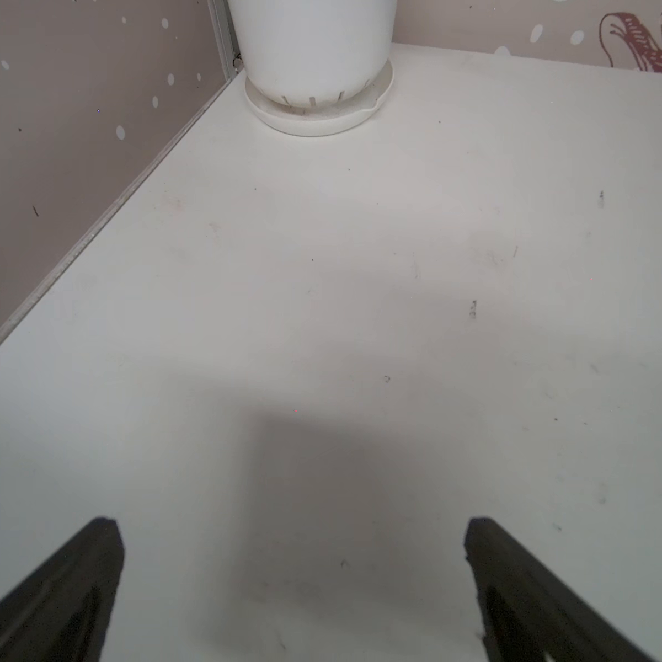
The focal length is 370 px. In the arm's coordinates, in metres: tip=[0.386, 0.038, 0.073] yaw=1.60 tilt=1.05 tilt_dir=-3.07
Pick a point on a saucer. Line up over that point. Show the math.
Saucer: pixel (310, 124)
Going straight down, the gripper lands at: (308, 553)
Error right in the picture ≈ 0.009 m
Error up in the picture ≈ 0.253 m
Picture right, in the arm's axes = (cos(yaw), sin(yaw)) = (cos(1.60), sin(1.60)) = (-0.029, 1.000)
Picture up, in the arm's axes = (-sin(yaw), cos(yaw)) = (-1.000, -0.029)
Move = error right * picture right + error up * picture up = 0.009 * (-0.029, 1.000) + 0.253 * (-1.000, -0.029) = (-0.253, 0.002) m
Goal = tip + move = (0.386, 0.038) + (-0.253, 0.002) = (0.133, 0.040) m
Length of the move = sqrt((-0.253)^2 + 0.002^2) = 0.253 m
Lined up already (within 0.02 m)? 0.253 >= 0.02, so no
